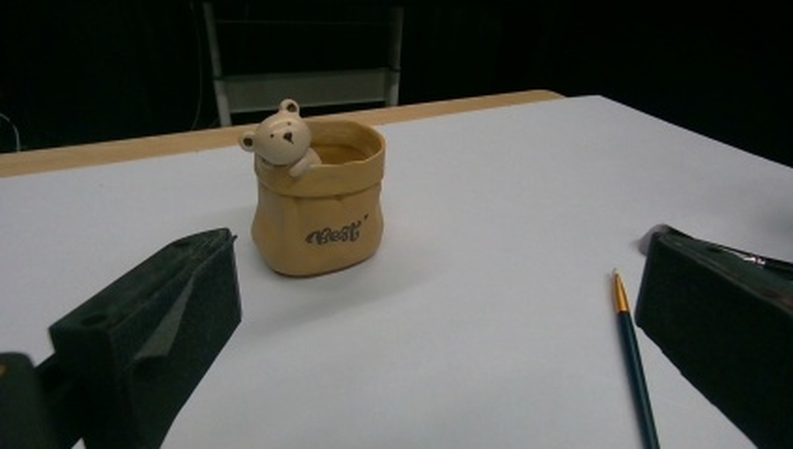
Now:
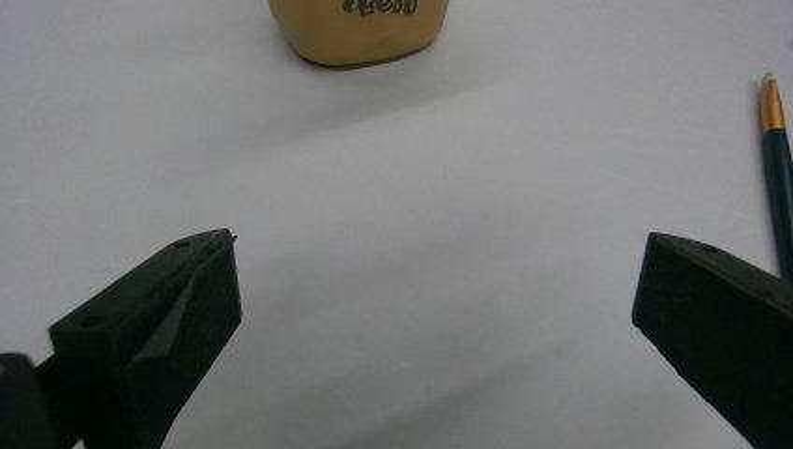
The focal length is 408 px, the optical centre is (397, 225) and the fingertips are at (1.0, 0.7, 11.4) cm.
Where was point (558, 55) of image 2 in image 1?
[467, 260]
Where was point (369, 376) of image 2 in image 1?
out of view
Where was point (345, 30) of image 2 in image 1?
[307, 254]
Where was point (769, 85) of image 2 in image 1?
[615, 277]
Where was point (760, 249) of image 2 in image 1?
[626, 413]
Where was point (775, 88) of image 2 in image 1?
[619, 281]
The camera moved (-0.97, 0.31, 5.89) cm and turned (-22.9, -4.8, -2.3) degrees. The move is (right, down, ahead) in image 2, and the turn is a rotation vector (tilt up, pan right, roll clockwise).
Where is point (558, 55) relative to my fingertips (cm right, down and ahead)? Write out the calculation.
Same point in image 1: (467, 260)
Lens distortion: small
With the camera's turn undone = (467, 260) rotated by (22.9, 4.8, 2.3) degrees = (509, 95)
Parallax in x = 509 - 558 = -49 px
Pixels from centre = 509 - 397 = 112 px
Depth = (focal length · move right - pixels from centre · move ahead) / parallax = (408 · (-0.97) - 112 · 5.89) / (-49) = (-395.76 - 659.68) / (-49) = -1055.44 / (-49) = 21.5 cm
Right of the camera = (x - centre x) · depth / focal length = (558 - 397) · 21.5 / 408 = 8.5 cm
Down from the camera = (y - centre y) · depth / focal length = (55 - 225) · 21.5 / 408 = -9.0 cm
From the fingertips = (right, down, depth) - fingertips = (8.5, -9.0, 21.5) - (1.0, 0.7, 11.4) = (7.5, -9.7, 10.1) cm
Would the fingertips close on that exact spot? no
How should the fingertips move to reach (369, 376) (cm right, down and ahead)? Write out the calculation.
Same point in image 1: out of view, so can't triangulate
Depth ≈ 11.9 cm
Right of the camera = (x - centre x) · depth / focal length = (369 - 397) · 11.9 / 408 = -0.8 cm
Down from the camera = (y - centre y) · depth / focal length = (376 - 225) · 11.9 / 408 = 4.4 cm
From the fingertips = (right, down, depth) - fingertips = (-0.8, 4.4, 11.9) - (1.0, 0.7, 11.4) = (-1.8, 3.7, 0.5) cm
Would the fingertips close on that exact spot? no
